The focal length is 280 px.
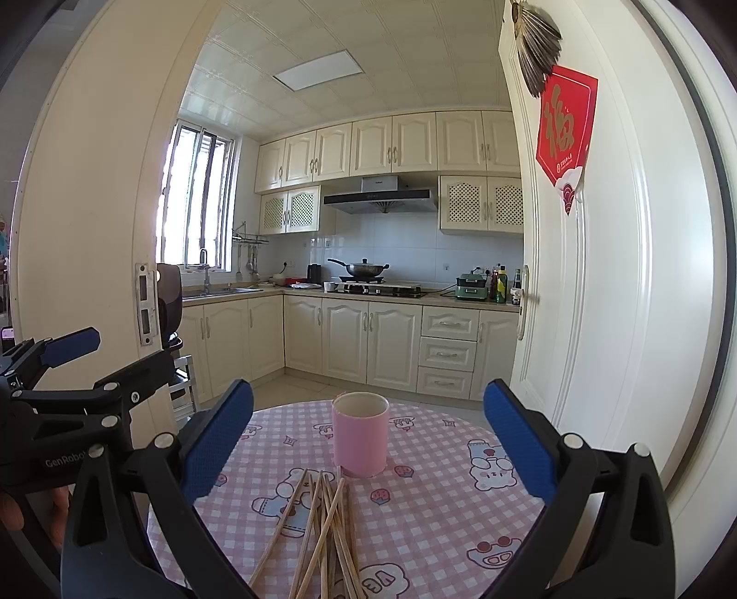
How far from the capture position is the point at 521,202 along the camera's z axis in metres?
1.847

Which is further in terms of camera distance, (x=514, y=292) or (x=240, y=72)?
(x=240, y=72)

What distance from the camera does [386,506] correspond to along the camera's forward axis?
0.294 metres

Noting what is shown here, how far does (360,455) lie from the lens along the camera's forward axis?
35.0cm

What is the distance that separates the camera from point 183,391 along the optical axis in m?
0.892

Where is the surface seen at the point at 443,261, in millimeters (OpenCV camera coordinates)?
(661, -329, 2398)

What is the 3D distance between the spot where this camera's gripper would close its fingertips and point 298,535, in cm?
26.7

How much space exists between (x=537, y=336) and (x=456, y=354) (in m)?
1.196

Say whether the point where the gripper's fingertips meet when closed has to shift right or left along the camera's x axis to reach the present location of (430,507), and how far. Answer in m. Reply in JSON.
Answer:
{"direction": "right", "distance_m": 0.080}

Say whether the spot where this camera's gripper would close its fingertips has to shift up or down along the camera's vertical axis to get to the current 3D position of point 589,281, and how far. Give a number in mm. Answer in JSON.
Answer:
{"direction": "up", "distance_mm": 73}

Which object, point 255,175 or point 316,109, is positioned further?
point 255,175

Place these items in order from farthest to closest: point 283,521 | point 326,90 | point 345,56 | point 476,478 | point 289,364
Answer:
1. point 289,364
2. point 326,90
3. point 345,56
4. point 476,478
5. point 283,521

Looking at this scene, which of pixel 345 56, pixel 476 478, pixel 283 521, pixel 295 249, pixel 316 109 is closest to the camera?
pixel 283 521

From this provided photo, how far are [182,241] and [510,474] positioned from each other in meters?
2.586

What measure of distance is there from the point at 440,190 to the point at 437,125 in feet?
1.829

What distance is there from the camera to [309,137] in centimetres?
235.6

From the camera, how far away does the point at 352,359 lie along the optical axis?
2.220 m

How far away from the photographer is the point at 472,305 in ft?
6.017

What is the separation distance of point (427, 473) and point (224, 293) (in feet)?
6.629

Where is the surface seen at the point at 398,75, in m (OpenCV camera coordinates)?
(0.215, -1.550, 1.507)

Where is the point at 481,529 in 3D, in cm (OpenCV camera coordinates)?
(13.6, 27.4, 23.7)

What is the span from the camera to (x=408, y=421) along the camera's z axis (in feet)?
1.705

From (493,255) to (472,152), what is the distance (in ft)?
2.866

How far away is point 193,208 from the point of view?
2.097 metres

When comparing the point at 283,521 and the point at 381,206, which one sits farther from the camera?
the point at 381,206

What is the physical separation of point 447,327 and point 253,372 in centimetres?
152.8

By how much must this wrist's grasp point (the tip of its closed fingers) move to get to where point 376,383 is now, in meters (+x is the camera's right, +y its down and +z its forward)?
(0.070, 0.615, 2.039)
